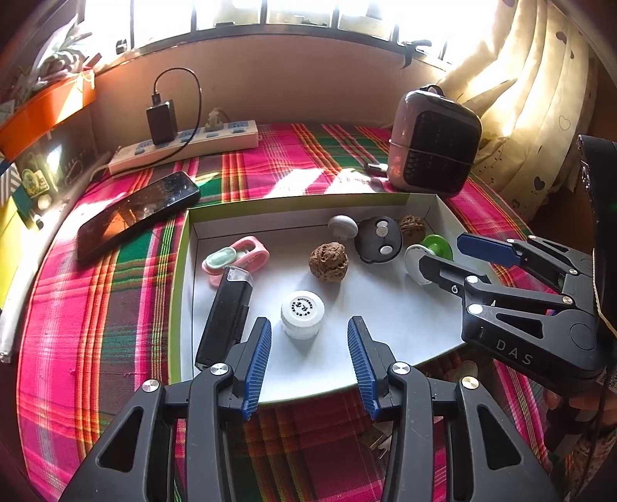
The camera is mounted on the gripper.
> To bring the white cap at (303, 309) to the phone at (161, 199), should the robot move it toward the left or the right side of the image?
left
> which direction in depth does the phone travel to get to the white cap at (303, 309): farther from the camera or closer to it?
closer
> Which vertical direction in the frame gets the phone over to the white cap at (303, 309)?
down
